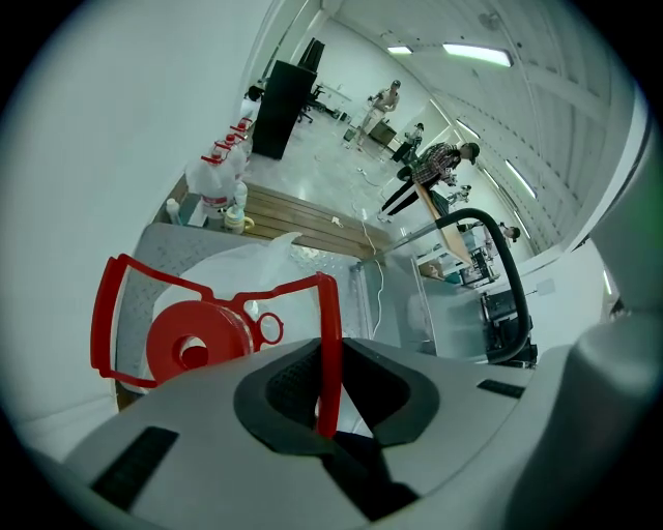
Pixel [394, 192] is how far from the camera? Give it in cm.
Its depth is about 282.1 cm.
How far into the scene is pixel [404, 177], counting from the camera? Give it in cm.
I'd estimate 197.1 cm.
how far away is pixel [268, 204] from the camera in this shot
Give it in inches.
It's roughly 46.2 in from the lens.
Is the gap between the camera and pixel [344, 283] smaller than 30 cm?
No
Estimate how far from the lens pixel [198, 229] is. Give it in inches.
The camera is 20.7 in from pixel [198, 229].
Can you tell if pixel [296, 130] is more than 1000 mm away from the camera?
Yes
